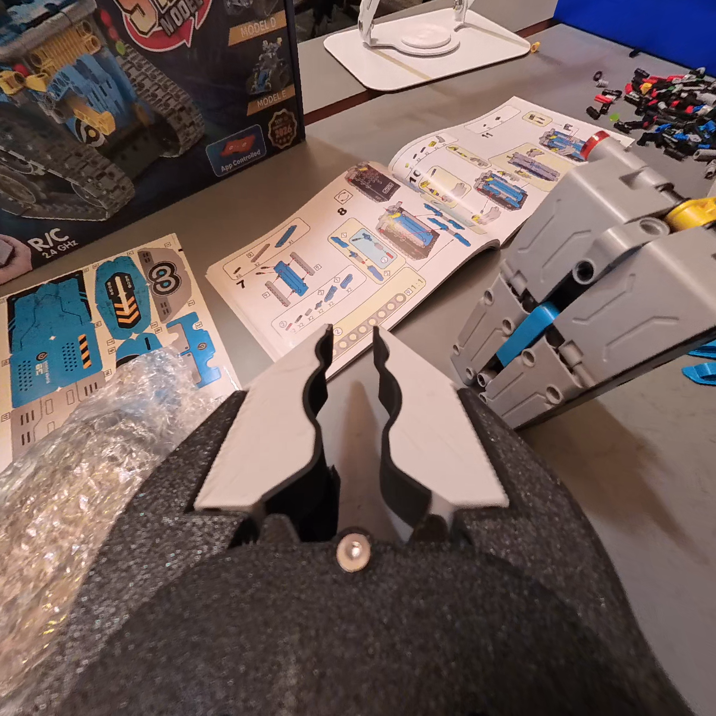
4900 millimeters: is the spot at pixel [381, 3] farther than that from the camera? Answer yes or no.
no
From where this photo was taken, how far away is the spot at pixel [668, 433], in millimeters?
163
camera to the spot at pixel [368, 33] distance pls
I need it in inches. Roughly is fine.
14
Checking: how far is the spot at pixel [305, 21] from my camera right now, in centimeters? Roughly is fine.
206
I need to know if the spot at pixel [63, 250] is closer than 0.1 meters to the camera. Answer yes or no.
no
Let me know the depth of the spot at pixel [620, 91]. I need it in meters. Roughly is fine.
0.31
